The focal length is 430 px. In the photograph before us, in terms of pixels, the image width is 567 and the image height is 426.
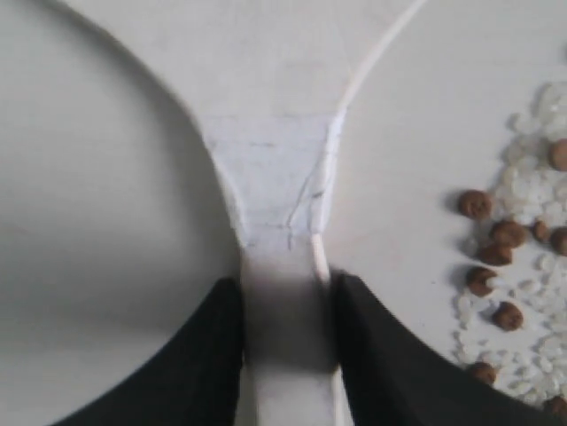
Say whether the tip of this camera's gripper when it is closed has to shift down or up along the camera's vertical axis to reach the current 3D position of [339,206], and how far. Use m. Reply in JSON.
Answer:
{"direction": "up", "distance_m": 0.028}

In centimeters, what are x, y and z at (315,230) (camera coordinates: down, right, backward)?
(0.9, 0.8, -10.9)

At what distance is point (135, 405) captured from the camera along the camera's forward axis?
0.213 feet

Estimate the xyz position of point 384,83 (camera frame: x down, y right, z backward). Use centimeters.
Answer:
(-2.7, 2.5, -10.6)

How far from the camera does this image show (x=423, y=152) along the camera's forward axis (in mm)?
110

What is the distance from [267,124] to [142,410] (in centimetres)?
6.4

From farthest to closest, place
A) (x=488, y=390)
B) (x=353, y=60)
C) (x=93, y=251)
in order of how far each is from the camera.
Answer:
(x=93, y=251) > (x=353, y=60) > (x=488, y=390)

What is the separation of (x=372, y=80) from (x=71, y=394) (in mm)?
128

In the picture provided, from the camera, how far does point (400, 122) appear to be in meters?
0.109

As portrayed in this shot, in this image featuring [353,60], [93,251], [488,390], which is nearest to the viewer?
[488,390]

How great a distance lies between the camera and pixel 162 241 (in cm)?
12.0

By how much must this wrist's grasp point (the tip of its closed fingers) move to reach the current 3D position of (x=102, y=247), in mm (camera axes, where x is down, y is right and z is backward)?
(-17, -52, -2)

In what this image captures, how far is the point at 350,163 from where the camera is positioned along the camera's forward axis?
0.112m

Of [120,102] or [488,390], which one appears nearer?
[488,390]

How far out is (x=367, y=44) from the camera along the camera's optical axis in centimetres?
10.2

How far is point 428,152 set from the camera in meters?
0.110

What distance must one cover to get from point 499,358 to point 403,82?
0.082 meters

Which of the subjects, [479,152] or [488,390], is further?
[479,152]

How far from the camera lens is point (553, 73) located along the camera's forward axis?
10.4 centimetres

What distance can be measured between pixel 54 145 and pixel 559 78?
0.126 m

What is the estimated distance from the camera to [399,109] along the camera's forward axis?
10.8 cm

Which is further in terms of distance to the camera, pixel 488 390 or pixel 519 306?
pixel 519 306

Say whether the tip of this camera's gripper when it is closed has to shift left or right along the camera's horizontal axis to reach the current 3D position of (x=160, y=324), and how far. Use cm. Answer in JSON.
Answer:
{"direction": "left", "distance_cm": 3.7}

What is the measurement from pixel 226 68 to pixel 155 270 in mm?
59

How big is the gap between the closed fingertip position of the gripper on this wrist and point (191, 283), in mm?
28

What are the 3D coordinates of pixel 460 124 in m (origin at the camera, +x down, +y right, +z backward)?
(-0.017, 0.044, -0.108)

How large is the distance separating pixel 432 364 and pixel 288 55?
0.233 feet
